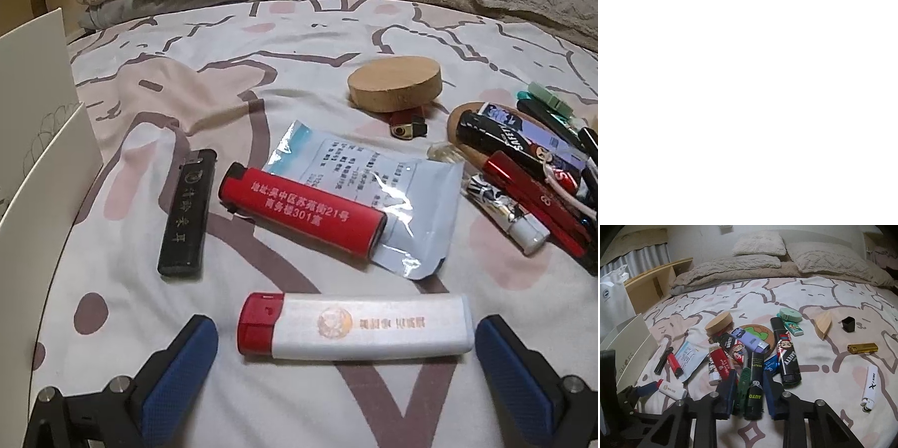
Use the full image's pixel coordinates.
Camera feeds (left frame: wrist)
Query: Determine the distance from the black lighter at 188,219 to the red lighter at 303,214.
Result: About 5.5 centimeters, straight-line.
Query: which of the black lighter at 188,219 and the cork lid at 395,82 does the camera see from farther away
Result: Probably the cork lid.
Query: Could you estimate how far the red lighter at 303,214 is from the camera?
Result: It's 12.1 centimeters away.
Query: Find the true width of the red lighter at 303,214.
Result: About 2.0 centimeters across.
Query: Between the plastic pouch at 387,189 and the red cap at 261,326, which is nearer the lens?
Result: The red cap, by the look of it.
